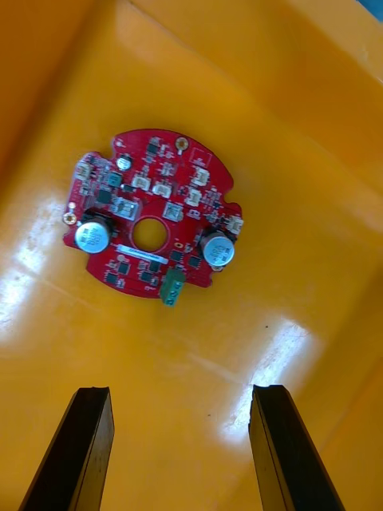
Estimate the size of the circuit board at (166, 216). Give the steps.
Real size ≈ 8.9 cm
Edges: (70, 191), (237, 235)
Size in the image = √((237 - 70)² + (235 - 191)²) = 173 px
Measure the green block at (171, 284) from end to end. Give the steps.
Real size ≈ 2.0 cm
Edges: (164, 303), (178, 270)
Size in the image = √((178 - 164)² + (303 - 270)²) = 36 px
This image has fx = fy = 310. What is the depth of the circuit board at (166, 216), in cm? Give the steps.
Distance = focal length × real size / size in the image = 310 × 8.9 / 173 = 15.9 cm
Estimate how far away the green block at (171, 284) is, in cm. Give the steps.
Distance = focal length × real size / size in the image = 310 × 2.0 / 36 = 17.2 cm
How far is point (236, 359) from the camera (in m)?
0.197
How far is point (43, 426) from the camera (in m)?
0.185
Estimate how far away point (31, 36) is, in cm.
12.7
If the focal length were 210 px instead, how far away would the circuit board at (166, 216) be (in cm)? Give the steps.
Distance = focal length × real size / size in the image = 210 × 8.9 / 173 = 10.8 cm
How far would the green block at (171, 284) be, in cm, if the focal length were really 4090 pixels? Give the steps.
Distance = focal length × real size / size in the image = 4090 × 2.0 / 36 = 227.2 cm
